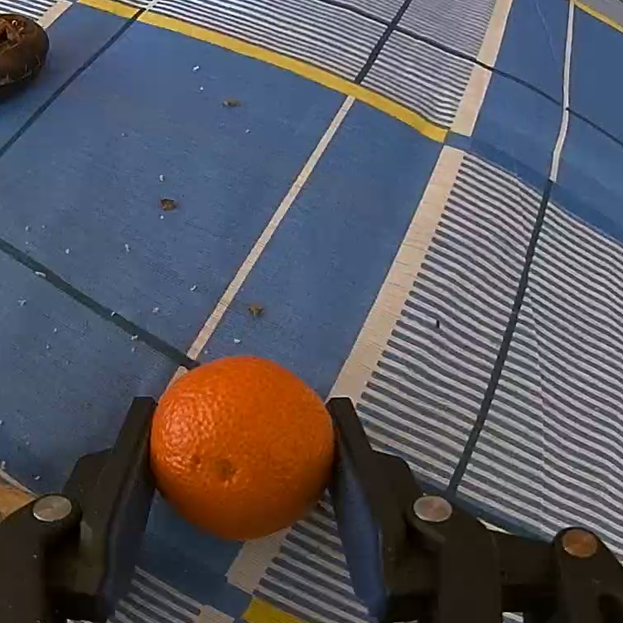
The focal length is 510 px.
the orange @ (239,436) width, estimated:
3.6 cm
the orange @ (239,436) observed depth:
8.9 cm
